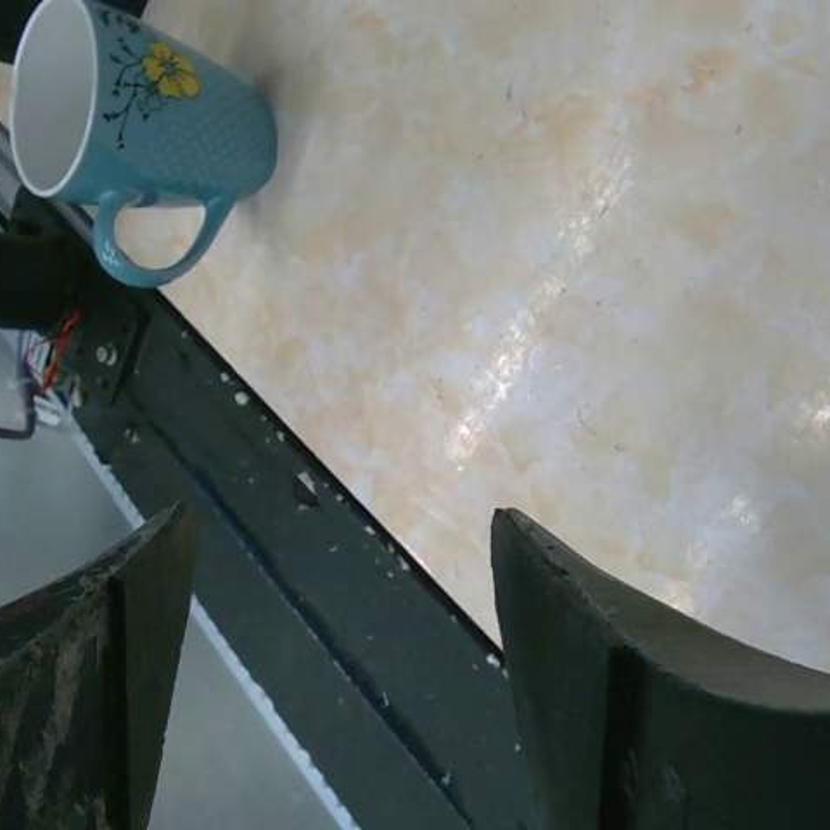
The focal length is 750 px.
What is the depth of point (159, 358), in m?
0.444
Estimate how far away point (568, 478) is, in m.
0.270
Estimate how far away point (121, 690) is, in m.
0.101
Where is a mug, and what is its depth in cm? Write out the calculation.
Pixel: (139, 125)
Opposite edges: (82, 203), (183, 45)
Span in the image = sqrt((183 - 82)**2 + (203 - 45)**2) = 188 px
Real span ~ 7.9 cm
Depth = focal length * real span / span in the image = 750 * 7.9 / 188 = 31.5 cm
